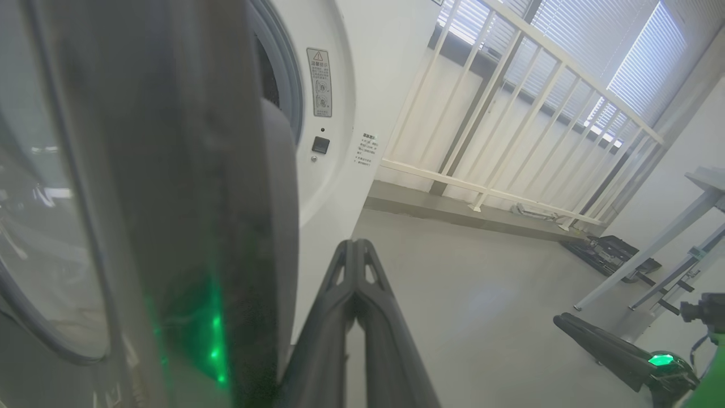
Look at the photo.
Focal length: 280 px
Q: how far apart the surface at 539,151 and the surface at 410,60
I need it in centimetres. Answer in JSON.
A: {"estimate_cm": 143.0}
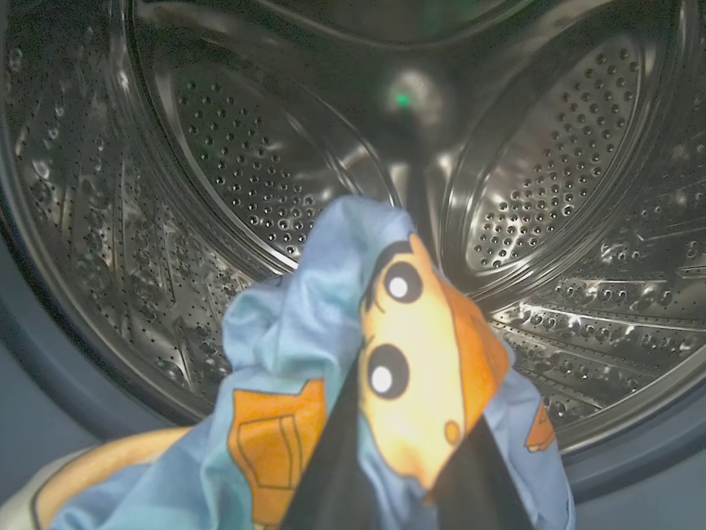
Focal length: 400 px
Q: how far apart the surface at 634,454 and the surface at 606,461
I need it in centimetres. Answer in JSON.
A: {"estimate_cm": 1.5}
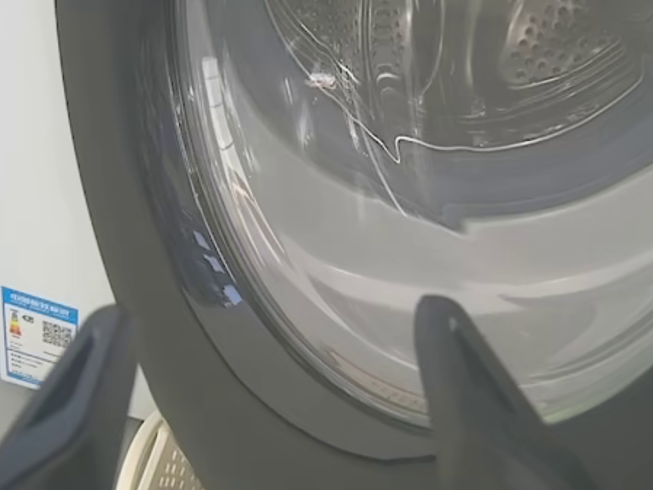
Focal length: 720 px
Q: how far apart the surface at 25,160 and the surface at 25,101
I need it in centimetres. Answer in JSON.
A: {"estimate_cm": 4.8}
